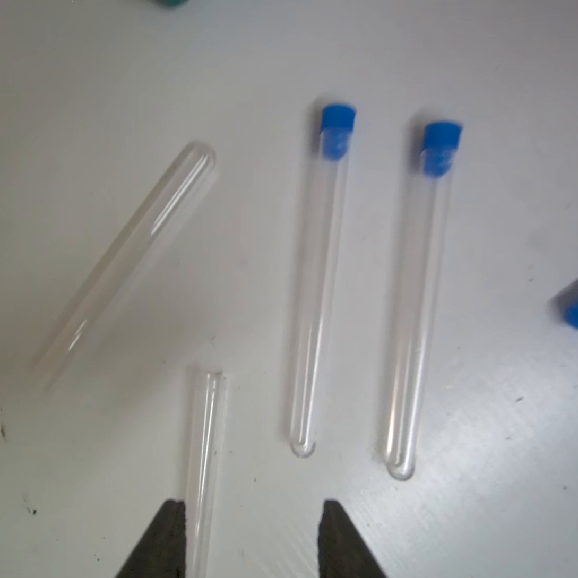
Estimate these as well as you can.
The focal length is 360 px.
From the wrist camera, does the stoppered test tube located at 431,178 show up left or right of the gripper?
Right
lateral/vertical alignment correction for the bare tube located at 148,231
Left by 2 inches, then up by 2 inches
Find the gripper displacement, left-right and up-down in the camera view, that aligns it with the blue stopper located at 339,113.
Right by 2 inches, then up by 4 inches
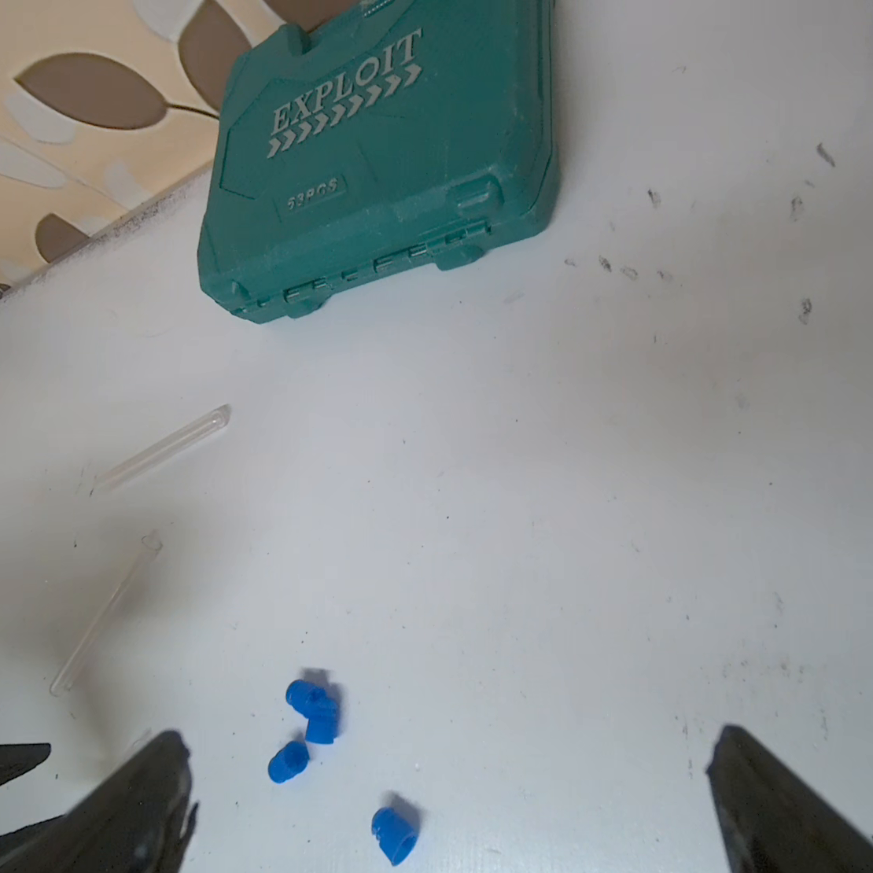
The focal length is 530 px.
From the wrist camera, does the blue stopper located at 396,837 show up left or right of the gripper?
Left
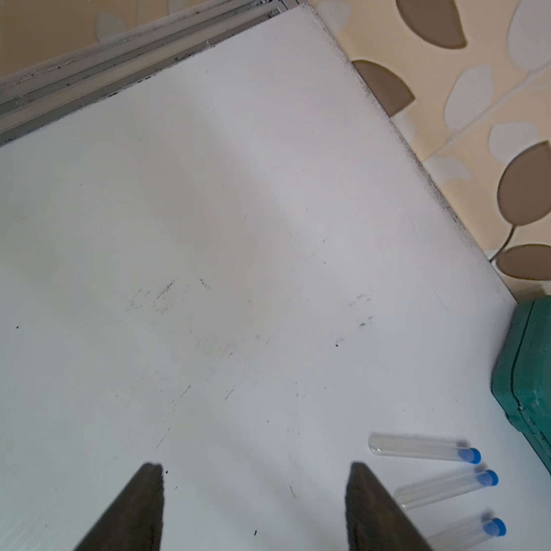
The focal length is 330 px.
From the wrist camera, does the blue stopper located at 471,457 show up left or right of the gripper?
Right
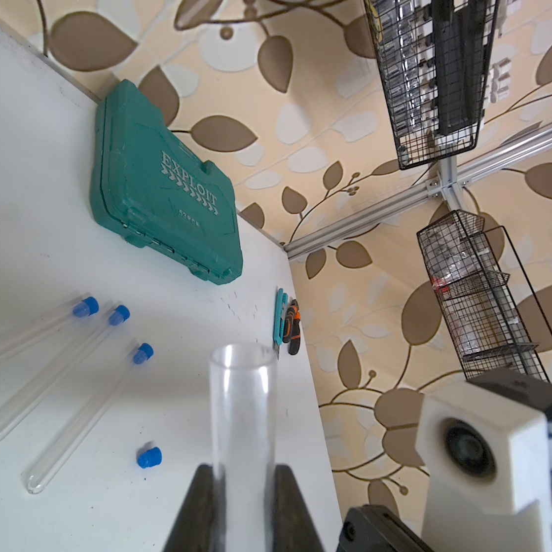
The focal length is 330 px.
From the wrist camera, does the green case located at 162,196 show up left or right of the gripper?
Left
